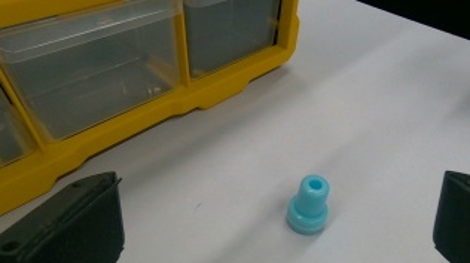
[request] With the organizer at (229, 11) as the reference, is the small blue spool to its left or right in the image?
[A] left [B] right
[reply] B
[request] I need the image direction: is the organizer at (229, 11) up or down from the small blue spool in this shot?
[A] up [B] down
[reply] A
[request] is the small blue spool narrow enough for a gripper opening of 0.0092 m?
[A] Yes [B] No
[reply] B
